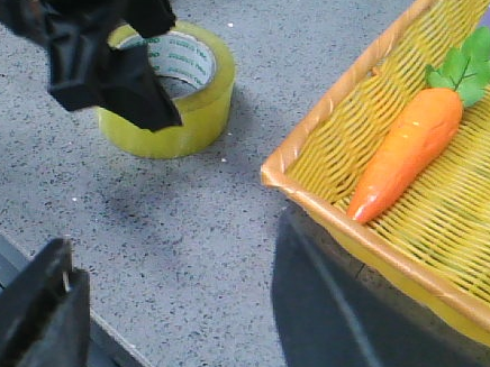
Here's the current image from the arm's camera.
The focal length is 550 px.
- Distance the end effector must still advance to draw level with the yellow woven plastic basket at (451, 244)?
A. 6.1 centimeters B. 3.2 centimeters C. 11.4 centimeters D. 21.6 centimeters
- D.
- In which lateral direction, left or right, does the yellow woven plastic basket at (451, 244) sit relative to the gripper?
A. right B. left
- A.
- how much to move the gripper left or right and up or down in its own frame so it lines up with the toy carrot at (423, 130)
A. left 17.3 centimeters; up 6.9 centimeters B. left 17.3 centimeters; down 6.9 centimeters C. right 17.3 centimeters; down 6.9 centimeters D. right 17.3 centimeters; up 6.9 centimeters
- C.
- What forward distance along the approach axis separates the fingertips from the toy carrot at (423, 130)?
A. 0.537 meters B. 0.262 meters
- B.
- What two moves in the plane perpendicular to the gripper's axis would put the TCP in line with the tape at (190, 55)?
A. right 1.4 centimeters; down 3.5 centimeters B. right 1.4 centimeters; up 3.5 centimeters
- A.
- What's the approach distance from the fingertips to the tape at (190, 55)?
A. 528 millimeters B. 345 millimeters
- B.
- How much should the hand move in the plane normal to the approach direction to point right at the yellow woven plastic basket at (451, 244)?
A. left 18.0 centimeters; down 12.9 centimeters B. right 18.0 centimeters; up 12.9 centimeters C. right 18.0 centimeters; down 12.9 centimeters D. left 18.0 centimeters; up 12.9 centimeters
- C.
